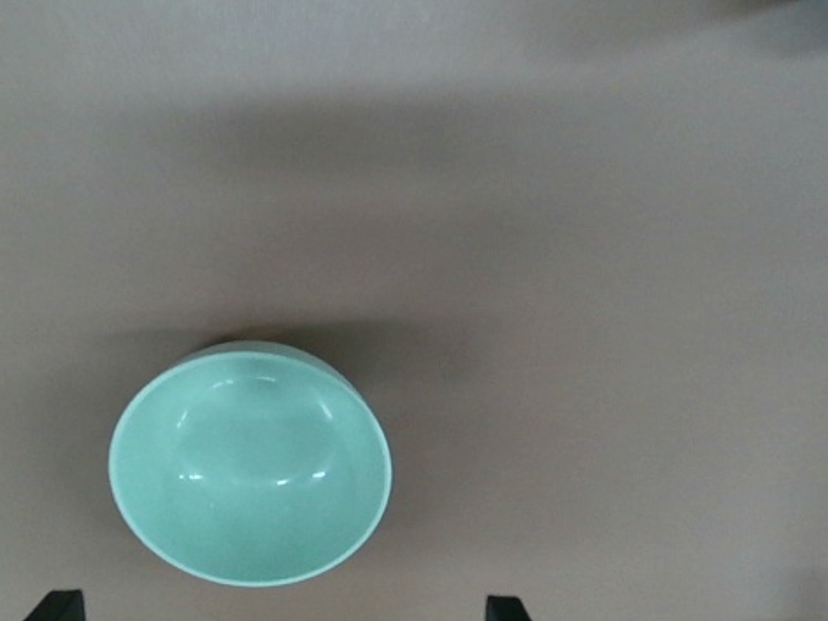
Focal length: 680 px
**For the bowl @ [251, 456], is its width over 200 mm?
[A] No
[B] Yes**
A

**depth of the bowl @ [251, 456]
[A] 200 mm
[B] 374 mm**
B

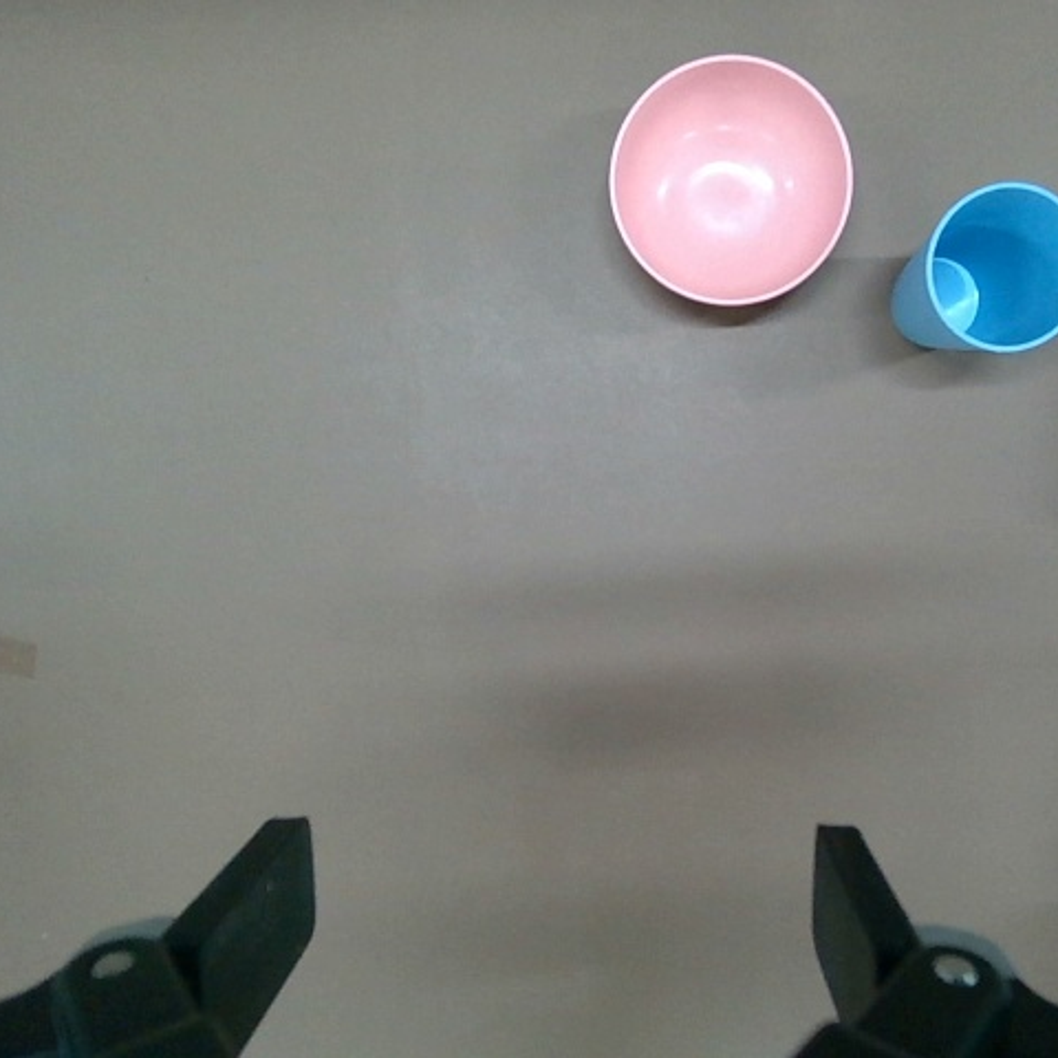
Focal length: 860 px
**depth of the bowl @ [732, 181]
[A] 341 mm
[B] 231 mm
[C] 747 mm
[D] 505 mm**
D

